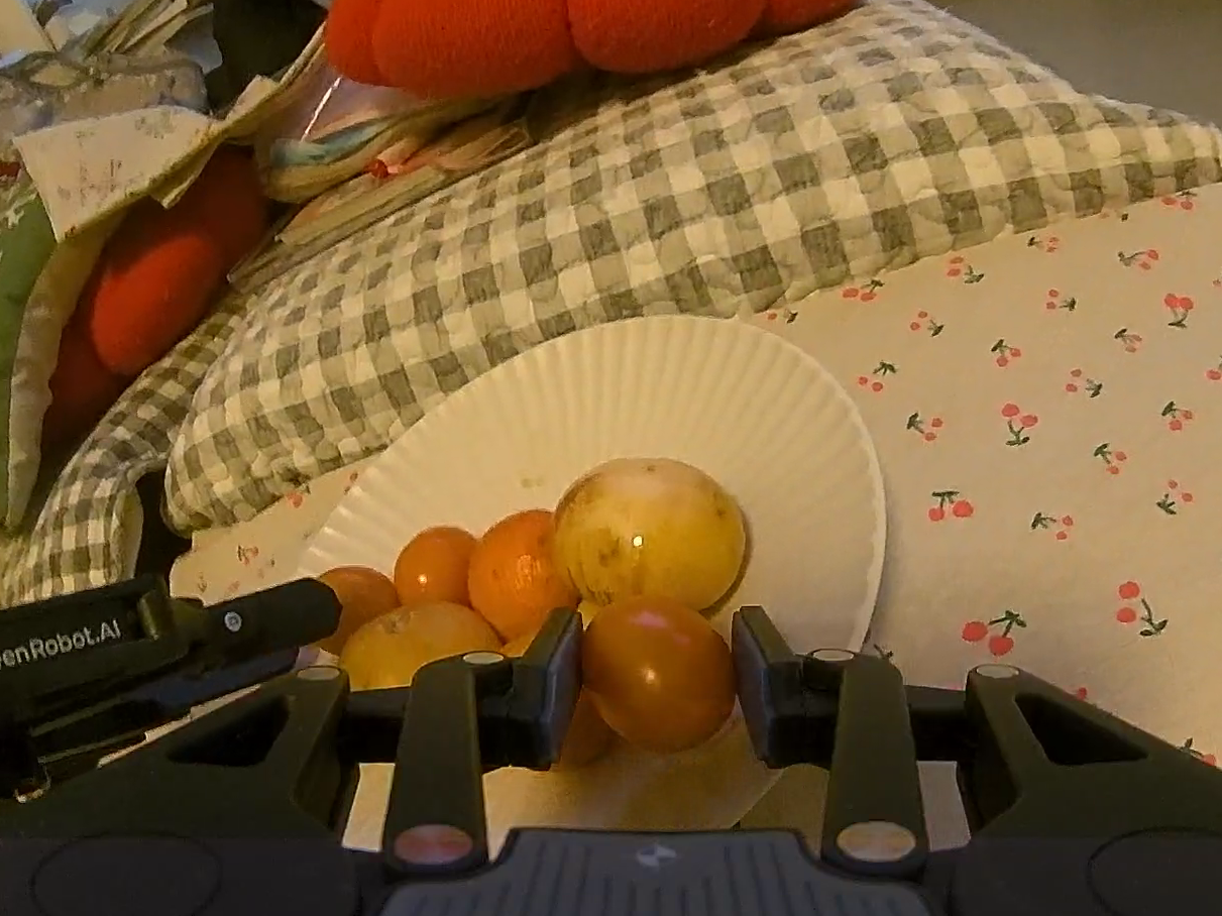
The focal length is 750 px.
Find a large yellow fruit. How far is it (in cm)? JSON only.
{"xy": [639, 523], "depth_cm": 18.3}
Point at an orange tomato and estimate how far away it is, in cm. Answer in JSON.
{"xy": [656, 669], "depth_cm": 13.0}
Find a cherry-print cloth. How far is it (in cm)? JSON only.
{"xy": [1172, 436], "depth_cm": 19.7}
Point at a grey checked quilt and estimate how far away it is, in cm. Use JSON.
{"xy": [880, 140], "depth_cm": 28.9}
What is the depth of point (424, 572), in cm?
22.9
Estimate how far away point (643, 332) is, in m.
0.270
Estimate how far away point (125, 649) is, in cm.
12.4
